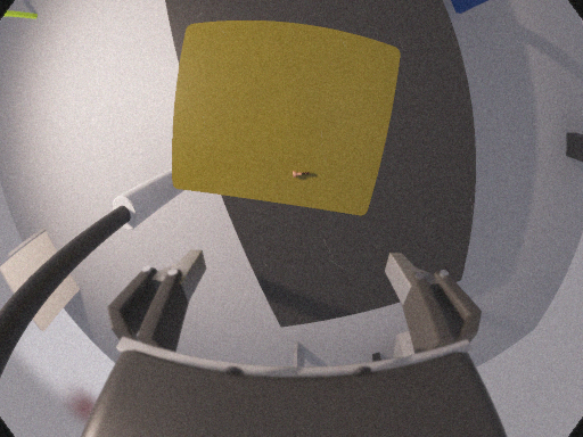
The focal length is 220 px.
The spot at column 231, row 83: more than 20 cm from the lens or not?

Yes

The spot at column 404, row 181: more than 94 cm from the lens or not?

No

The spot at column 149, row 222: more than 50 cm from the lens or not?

Yes

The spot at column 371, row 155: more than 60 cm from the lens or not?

No

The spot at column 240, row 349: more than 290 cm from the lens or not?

No

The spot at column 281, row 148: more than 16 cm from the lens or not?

Yes

